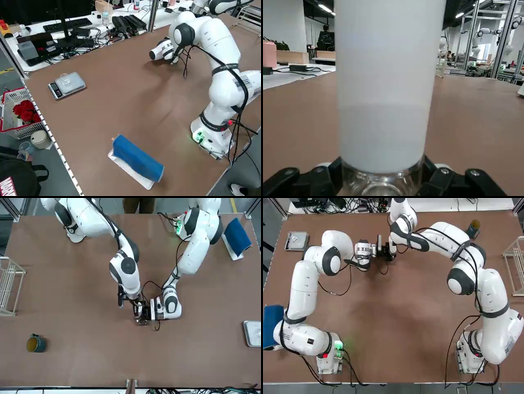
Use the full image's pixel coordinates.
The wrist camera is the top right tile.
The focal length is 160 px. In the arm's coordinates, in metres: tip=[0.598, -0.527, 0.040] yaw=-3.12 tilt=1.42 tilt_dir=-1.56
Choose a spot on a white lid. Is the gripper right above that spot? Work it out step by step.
White lid: at (386, 81)
Where the gripper would land: (383, 185)
Offset right in the image: about -0.001 m
Offset up in the image: about -0.055 m, after correcting for the viewing angle (in raw pixels, the point is above the landing spot)
Image right, in the arm's axes = (cos(yaw), sin(yaw)) = (cos(-3.12), sin(-3.12)) = (-1.000, -0.022)
Image up, in the arm's axes = (-sin(yaw), cos(yaw)) = (0.022, -1.000)
Move = offset right * image right + offset up * image up = -0.001 * (-1.000, -0.022) + (-0.055) * (0.022, -1.000) = (0.000, 0.055) m
New position = tip + move = (0.598, -0.527) + (0.000, 0.055) = (0.598, -0.472) m
Length of the move = sqrt(0.000^2 + 0.055^2) = 0.055 m
Lined up (within 0.02 m)? 0.055 >= 0.02, so no
